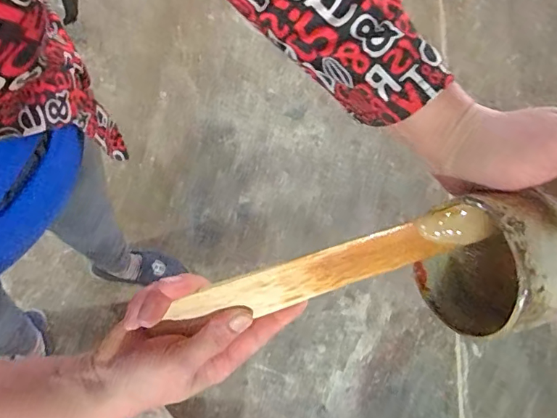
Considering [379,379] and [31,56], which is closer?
[31,56]

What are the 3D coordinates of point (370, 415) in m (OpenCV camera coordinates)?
(0.235, 0.525, 1.191)

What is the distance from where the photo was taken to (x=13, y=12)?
0.20m

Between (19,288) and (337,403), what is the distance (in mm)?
856

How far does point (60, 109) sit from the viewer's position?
0.32 metres

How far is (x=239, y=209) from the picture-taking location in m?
1.32

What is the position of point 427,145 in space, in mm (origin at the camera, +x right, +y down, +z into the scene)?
(87, -37, 272)

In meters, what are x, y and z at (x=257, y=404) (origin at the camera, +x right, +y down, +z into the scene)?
(-0.051, 0.486, 1.163)

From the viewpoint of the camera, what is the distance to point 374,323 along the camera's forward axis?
127.5 cm

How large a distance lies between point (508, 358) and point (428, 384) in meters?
0.27

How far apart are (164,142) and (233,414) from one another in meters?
0.76

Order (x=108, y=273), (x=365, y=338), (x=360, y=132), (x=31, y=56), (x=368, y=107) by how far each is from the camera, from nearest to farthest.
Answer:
1. (x=31, y=56)
2. (x=368, y=107)
3. (x=108, y=273)
4. (x=365, y=338)
5. (x=360, y=132)

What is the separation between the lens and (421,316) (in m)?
1.29

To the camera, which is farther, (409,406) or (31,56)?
(409,406)

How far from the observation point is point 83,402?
30.7 centimetres

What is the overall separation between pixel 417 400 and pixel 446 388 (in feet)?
0.31

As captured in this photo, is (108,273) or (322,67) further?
(108,273)

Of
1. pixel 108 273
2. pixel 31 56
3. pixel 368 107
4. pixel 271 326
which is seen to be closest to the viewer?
pixel 31 56

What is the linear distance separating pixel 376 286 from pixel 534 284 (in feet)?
3.65

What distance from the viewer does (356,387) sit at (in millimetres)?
1193

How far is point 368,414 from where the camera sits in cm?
118.7

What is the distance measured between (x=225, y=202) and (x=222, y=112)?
0.29 m

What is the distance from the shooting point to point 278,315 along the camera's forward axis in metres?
0.32
